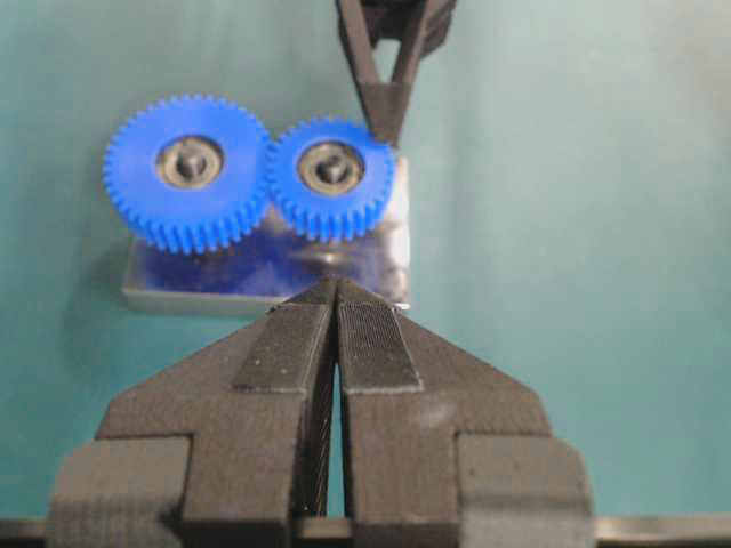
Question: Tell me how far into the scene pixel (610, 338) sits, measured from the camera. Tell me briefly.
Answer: About 39.0 centimeters.

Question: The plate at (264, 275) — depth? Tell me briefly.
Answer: Roughly 37.2 centimeters from the viewpoint.

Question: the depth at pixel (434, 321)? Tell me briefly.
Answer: About 38.8 centimeters.

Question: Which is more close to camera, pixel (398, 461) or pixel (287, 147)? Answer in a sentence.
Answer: Pixel (398, 461) is the nearer one.

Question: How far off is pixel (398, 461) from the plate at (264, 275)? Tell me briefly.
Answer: Around 29.8 centimeters, point to point.

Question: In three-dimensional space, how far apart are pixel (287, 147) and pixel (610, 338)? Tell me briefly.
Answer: Roughly 19.9 centimeters.

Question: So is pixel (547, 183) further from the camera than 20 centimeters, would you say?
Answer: Yes.

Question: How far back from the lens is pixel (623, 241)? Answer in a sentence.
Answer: The camera is 42.0 centimeters from pixel (623, 241).

